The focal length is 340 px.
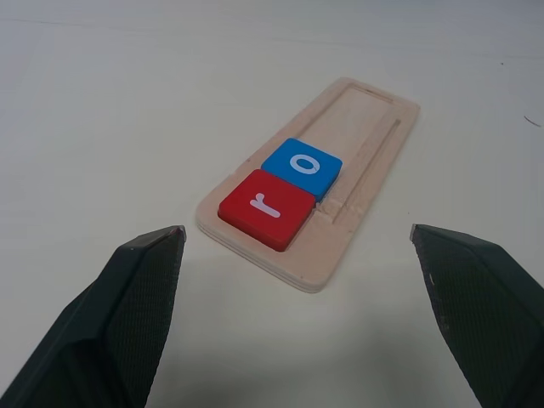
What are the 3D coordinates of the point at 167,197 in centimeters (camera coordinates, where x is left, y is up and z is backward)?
(4.2, 0.4, -13.8)

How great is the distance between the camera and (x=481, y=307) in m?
0.07

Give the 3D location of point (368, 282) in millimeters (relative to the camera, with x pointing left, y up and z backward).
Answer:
(-36, -27, -123)

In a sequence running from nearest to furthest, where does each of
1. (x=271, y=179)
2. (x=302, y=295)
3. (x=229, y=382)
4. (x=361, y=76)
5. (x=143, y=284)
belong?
(x=143, y=284)
(x=229, y=382)
(x=302, y=295)
(x=271, y=179)
(x=361, y=76)

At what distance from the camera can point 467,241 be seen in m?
0.08

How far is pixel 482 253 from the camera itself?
0.07 m

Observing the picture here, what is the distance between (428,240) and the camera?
0.304 ft

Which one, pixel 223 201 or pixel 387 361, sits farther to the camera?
pixel 223 201

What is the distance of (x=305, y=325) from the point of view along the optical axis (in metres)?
0.11

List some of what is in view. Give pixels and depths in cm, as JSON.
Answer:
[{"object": "wooden tray", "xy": [365, 144], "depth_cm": 18.0}]

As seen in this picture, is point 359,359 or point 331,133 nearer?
point 359,359

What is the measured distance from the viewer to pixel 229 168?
15.6cm

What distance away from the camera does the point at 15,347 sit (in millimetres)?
91

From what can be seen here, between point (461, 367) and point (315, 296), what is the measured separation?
4.9cm

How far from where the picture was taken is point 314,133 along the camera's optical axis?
0.595 ft

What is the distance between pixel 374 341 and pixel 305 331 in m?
0.02

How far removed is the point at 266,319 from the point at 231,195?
5.2 cm

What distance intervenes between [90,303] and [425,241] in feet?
0.28
